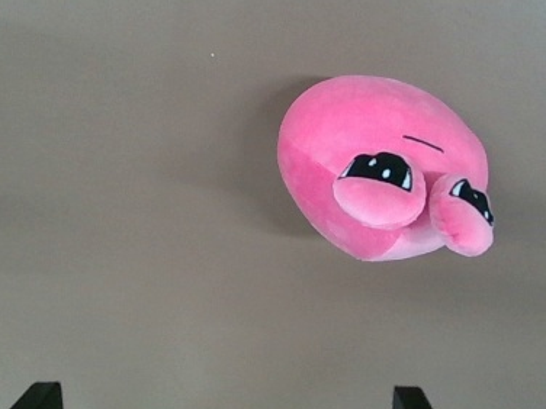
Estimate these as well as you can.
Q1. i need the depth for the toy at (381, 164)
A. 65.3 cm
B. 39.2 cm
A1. B

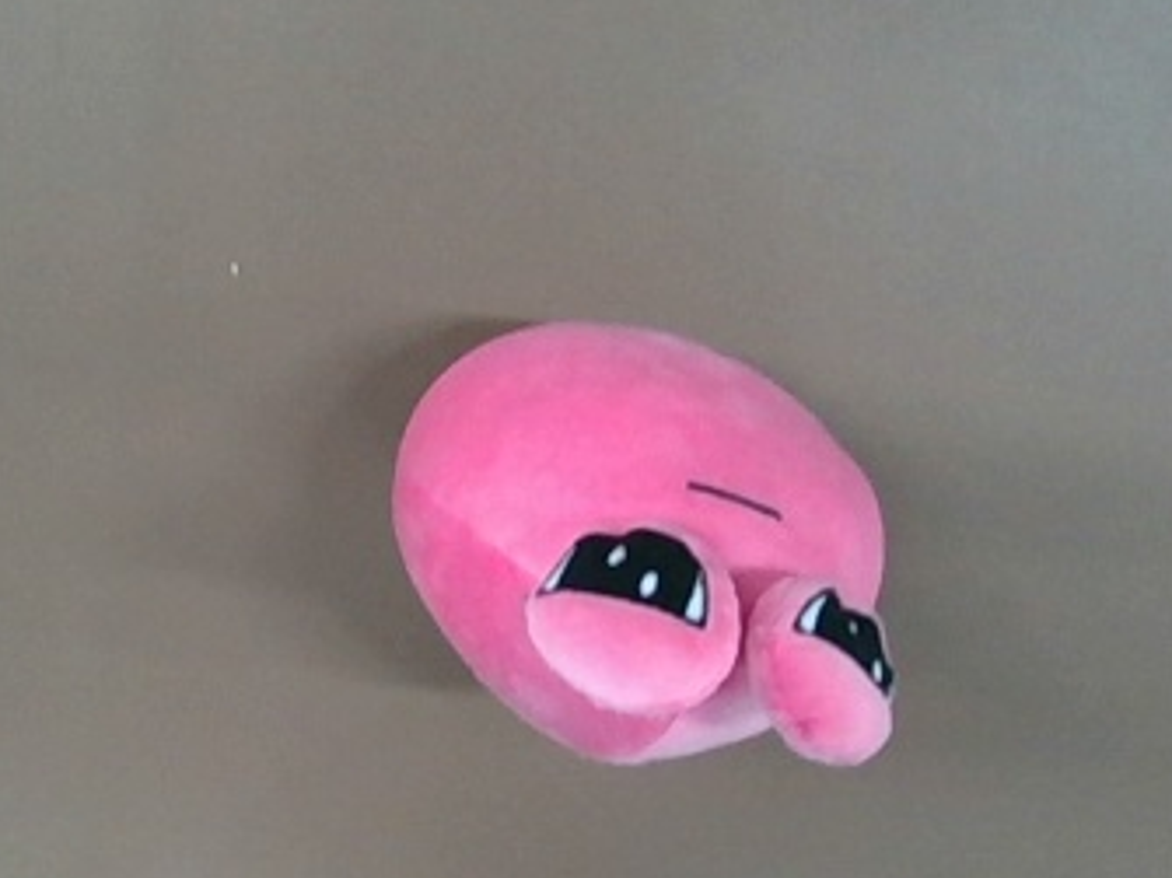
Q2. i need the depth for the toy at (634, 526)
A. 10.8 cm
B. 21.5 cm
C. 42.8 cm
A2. C

